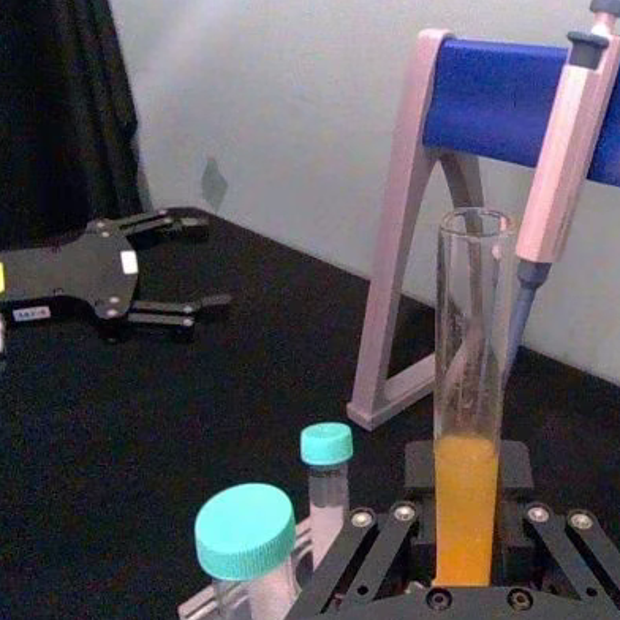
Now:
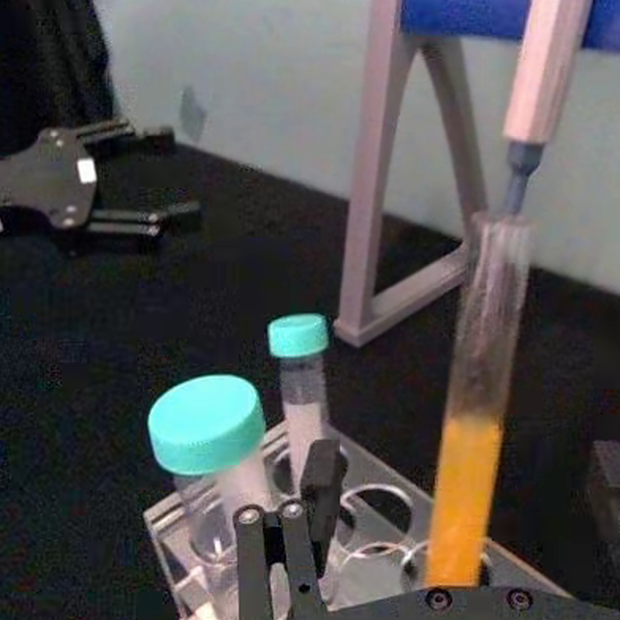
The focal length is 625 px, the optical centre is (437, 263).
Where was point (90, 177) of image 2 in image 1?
[133, 269]
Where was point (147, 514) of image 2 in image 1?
[182, 608]
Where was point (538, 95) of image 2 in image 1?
[548, 222]
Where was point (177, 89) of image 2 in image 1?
[202, 160]
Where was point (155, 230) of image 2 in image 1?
[190, 320]
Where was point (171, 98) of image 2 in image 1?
[195, 168]
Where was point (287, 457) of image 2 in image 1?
[309, 554]
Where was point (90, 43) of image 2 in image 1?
[122, 111]
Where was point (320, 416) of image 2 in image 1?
[342, 518]
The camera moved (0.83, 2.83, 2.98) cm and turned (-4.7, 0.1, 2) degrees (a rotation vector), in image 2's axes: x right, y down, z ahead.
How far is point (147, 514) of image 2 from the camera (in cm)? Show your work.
In image 1: (182, 608)
Lens distortion: small
Corrected for the turn = (182, 608) rotated by (4.7, -0.1, -2) degrees = (202, 552)
Parallax in x = 202 - 147 = 55 px
Pixels from centre = 202 - 437 = -235 px
Depth = (focal length * move right - pixels from centre * move ahead) / parallax = (625 * 0.83 - (-235) * 2.98) / 55 = (518.75 - (-700.3)) / 55 = 1219.05 / 55 = 22.2 cm
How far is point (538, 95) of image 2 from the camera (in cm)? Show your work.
In image 1: (548, 222)
Lens distortion: small
Corrected for the turn = (548, 222) rotated by (4.7, -0.1, -2) degrees = (545, 166)
Parallax in y = 166 - 95 = 71 px
Pixels from centre = 166 - 263 = -97 px
Depth = (focal length * move down - pixels from centre * move ahead) / parallax = (625 * 2.83 - (-97) * 2.98) / 71 = (1768.75 - (-289.06)) / 71 = 2057.81 / 71 = 29.0 cm
